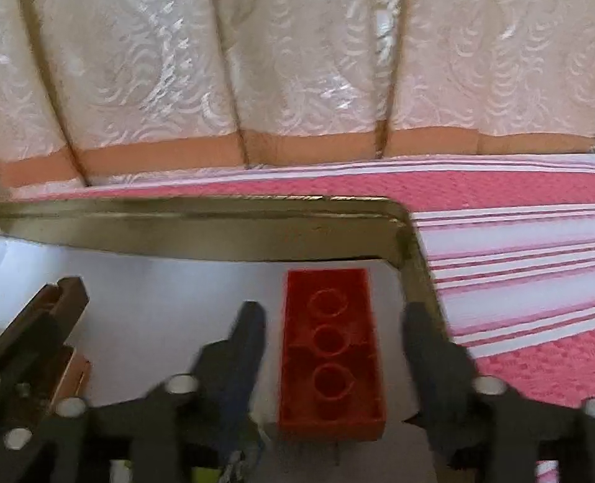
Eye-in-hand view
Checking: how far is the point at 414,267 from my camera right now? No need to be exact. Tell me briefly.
The point at 414,267 is at a depth of 16 cm.
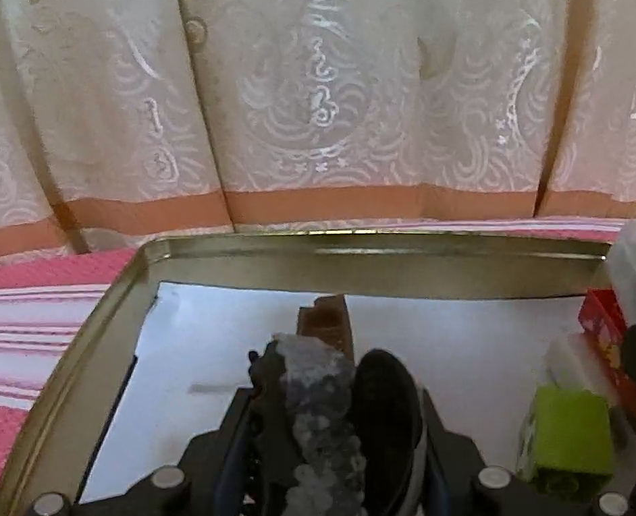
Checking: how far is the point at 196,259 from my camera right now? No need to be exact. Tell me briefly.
The point at 196,259 is at a depth of 23 cm.
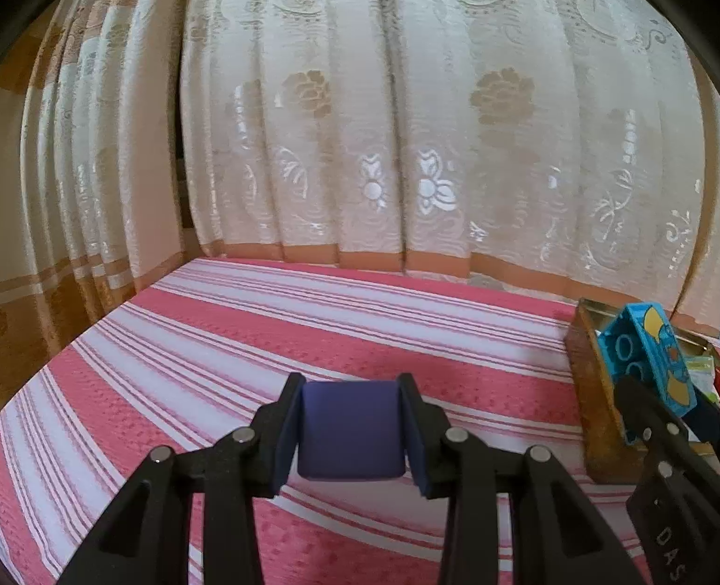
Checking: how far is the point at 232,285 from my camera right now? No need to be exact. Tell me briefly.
The point at 232,285 is at a depth of 38 cm.
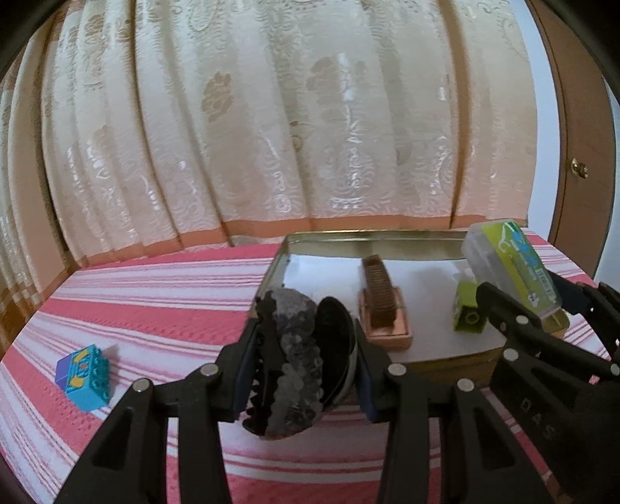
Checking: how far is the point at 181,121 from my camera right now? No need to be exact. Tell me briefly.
The point at 181,121 is at a depth of 28 cm.
